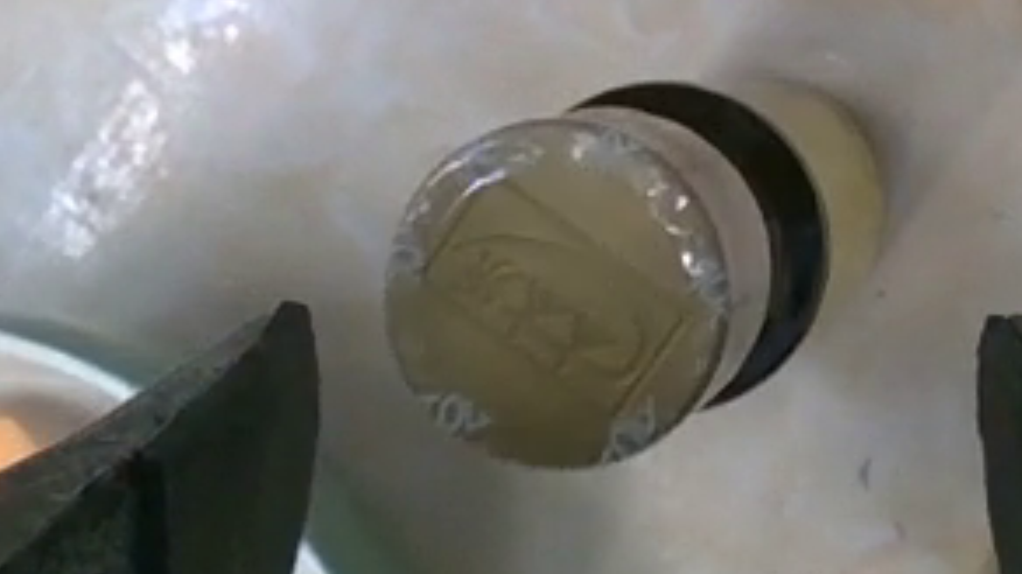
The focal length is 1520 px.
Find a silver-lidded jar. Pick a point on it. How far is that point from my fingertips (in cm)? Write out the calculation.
Where the fingertips would meet: at (646, 349), depth ≈ 14.9 cm
Silver-lidded jar: at (638, 236), depth ≈ 11.6 cm
Forward = object depth − fingertip depth = 11.6 − 14.9 = -3.3 cm
Right of the fingertips ≈ 0.0 cm
Down from the fingertips ≈ -1.3 cm
Total distance = √(forward² + right² + down²) = √((-3.3)² + 0.0² + (-1.3)²) = 3.5 cm
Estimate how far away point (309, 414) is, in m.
0.142
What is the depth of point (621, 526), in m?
0.273
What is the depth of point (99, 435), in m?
0.110
